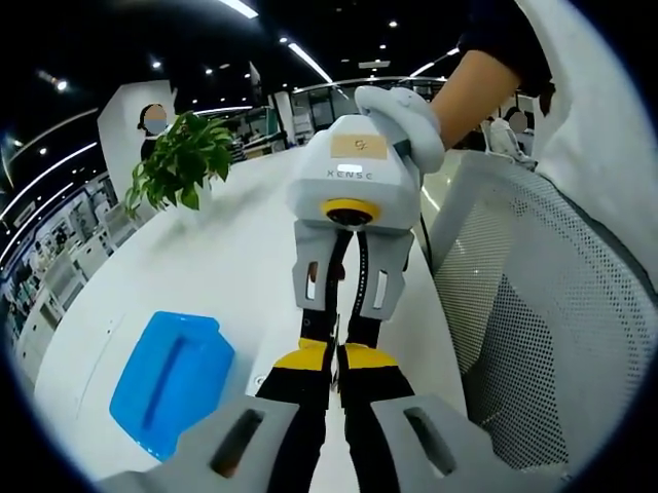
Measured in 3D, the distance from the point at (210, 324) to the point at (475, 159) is 36.7cm.
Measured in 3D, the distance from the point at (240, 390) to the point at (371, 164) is 23.0cm.
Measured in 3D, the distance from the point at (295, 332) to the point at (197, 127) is 60.7cm.
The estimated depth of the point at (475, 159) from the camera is 22.0cm.
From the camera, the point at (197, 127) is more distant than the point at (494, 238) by 25.9cm.
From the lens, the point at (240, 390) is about 17.1cm away.
